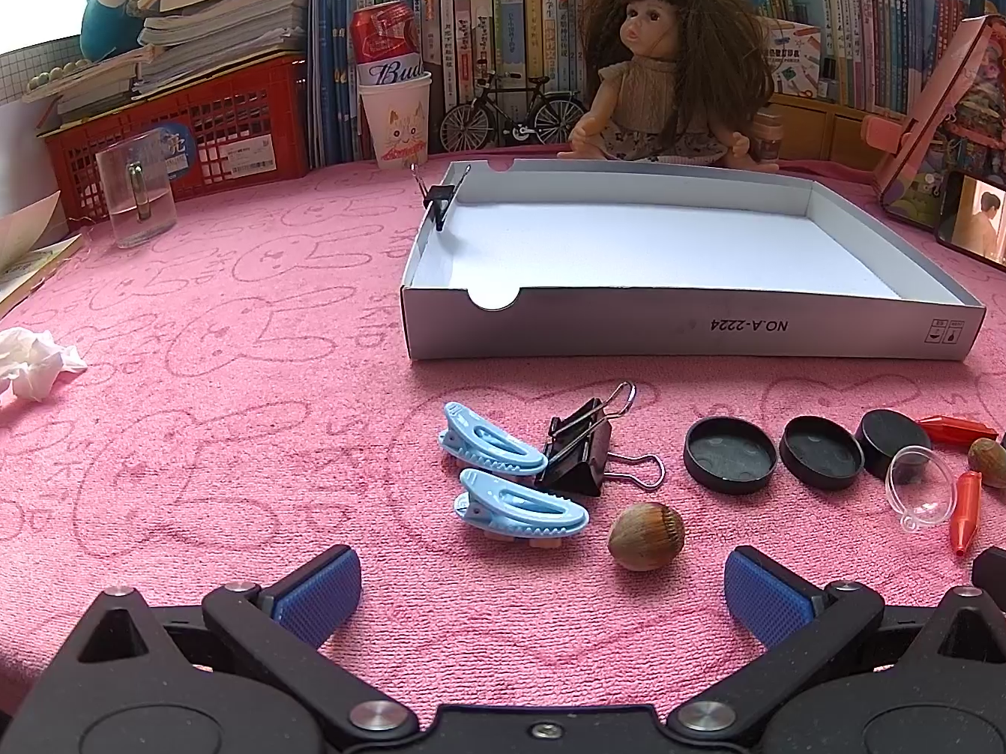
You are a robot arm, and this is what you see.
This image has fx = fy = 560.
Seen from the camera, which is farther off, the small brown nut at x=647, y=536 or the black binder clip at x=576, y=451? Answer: the black binder clip
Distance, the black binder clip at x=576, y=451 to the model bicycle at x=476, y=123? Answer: 52.0 centimetres
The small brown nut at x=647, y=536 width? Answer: 2.1 centimetres
